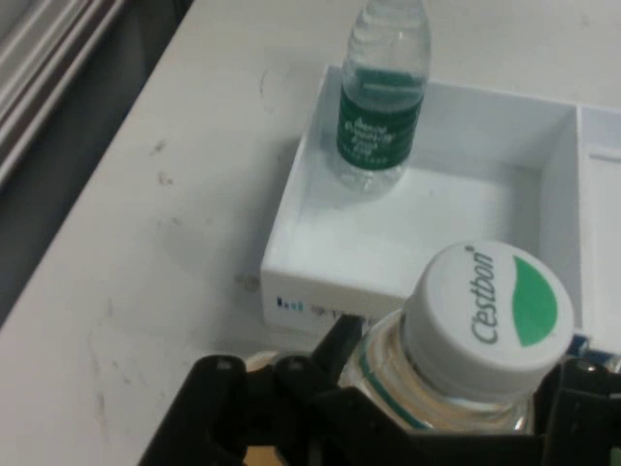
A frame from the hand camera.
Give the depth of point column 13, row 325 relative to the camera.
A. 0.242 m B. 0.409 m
B.

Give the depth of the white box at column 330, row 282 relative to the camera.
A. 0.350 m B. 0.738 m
A.

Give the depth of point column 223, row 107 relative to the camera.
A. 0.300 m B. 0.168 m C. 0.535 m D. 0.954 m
C.

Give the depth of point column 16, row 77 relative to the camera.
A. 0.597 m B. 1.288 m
A.

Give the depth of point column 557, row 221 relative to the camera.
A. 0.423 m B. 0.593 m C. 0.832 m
A.

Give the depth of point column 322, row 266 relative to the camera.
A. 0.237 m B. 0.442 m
B.

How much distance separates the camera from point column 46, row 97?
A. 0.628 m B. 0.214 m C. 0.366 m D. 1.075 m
A.

